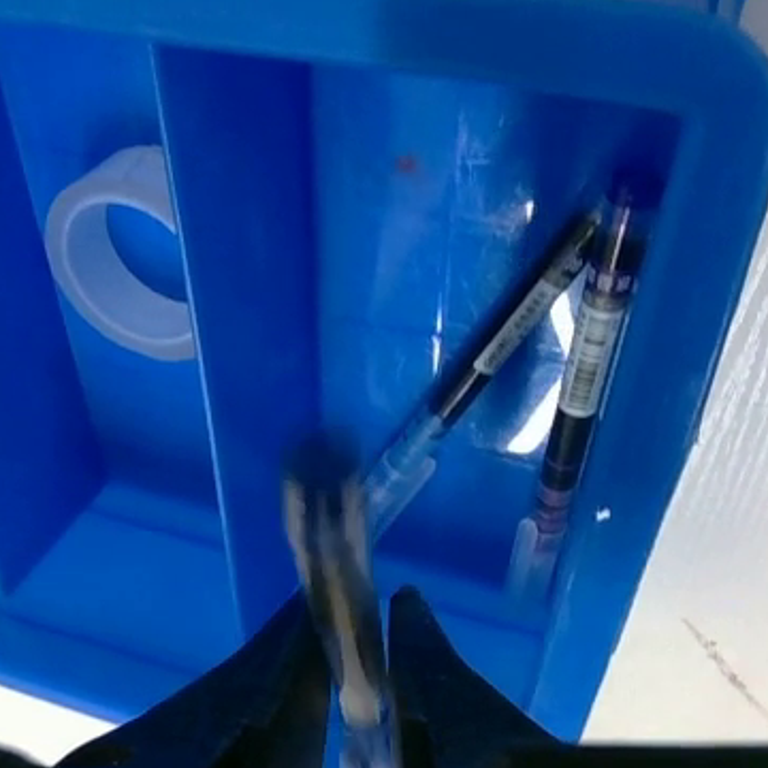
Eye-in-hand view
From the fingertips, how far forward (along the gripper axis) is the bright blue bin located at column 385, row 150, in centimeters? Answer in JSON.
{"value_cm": 9.6}
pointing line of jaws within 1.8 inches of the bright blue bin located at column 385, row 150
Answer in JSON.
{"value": true}
